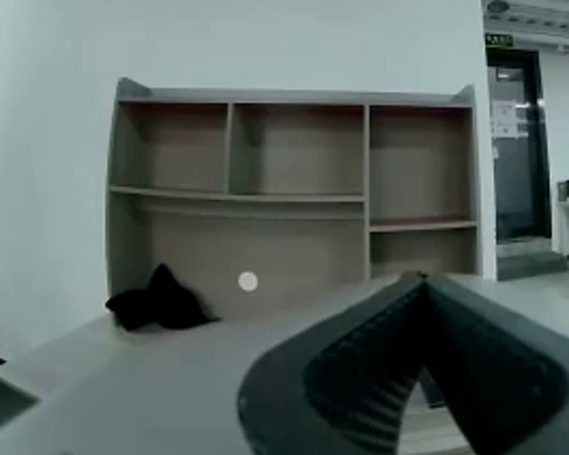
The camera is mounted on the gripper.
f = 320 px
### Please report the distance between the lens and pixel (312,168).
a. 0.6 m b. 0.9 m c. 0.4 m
b

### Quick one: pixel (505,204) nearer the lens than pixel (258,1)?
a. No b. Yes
a

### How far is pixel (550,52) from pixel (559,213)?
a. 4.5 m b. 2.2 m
b

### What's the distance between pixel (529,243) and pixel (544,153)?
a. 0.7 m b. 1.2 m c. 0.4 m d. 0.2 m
b

